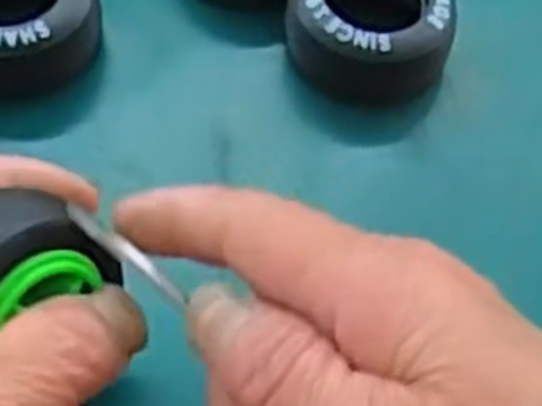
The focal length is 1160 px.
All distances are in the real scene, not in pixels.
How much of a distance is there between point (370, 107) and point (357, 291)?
5.75 inches

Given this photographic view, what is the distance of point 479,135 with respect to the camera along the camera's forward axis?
0.348 metres

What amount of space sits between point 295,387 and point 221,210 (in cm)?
4.4

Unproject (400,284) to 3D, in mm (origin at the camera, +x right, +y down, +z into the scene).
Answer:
(23, 15, 209)

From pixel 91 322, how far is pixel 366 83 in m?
0.145

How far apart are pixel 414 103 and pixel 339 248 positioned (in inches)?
5.74

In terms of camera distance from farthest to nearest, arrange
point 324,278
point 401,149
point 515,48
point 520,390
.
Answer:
point 515,48 > point 401,149 > point 324,278 > point 520,390

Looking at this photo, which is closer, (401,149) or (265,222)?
(265,222)

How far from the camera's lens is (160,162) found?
1.114 feet

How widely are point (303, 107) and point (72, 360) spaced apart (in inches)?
5.52

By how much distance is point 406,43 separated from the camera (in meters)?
0.336

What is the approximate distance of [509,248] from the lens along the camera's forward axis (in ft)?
1.055

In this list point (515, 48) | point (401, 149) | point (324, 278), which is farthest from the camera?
point (515, 48)

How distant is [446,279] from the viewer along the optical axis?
8.27 inches

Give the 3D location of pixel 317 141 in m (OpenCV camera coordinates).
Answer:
(0.014, -0.018, 0.342)

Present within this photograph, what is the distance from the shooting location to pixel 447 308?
20.4 centimetres

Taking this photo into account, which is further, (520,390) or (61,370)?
(61,370)

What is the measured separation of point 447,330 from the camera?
0.659 ft

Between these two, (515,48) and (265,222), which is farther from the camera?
(515,48)

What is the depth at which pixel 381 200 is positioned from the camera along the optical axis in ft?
1.084

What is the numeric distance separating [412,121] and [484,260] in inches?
2.13

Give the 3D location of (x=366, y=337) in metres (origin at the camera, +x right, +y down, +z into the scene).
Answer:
(0.017, 0.024, 0.209)

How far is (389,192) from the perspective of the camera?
0.333 metres
